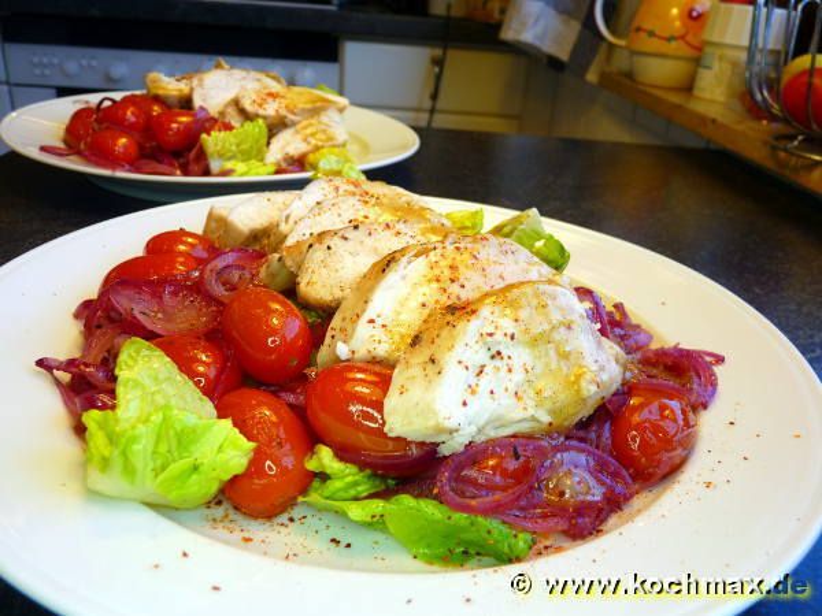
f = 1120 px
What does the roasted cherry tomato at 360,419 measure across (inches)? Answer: around 0.9 in
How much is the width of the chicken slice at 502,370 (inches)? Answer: around 1.4 in
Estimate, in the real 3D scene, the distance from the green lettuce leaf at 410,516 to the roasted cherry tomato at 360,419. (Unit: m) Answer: around 0.030 m
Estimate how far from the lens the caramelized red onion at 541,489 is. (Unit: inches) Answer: around 11.2 in
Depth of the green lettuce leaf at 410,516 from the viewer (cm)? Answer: around 26.8 cm
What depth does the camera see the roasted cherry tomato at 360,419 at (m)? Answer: around 0.285 m
